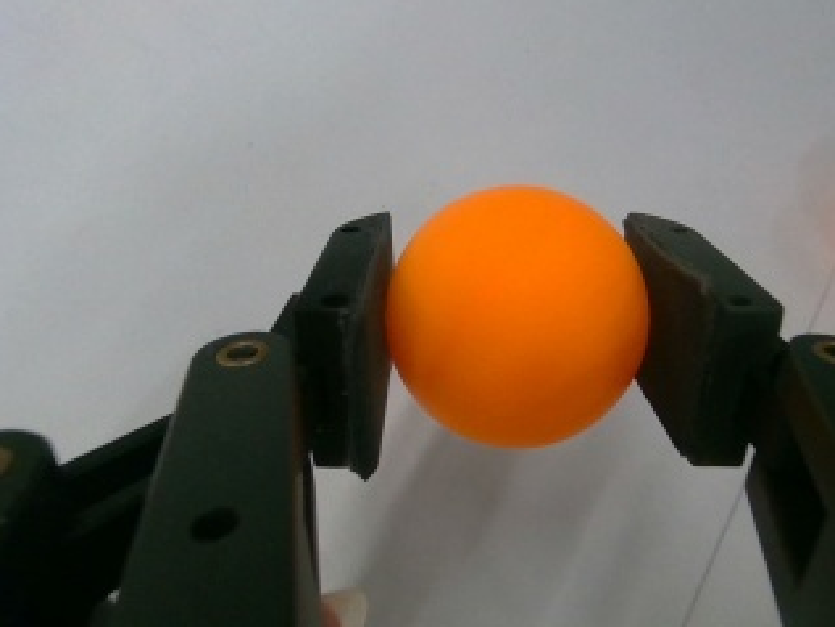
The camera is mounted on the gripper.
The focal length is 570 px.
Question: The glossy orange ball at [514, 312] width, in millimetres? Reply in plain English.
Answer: Width-wise, the glossy orange ball at [514, 312] comes in at 40 millimetres.

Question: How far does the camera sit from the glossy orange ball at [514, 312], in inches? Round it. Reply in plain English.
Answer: Measured from the camera, the glossy orange ball at [514, 312] is 3 inches away.

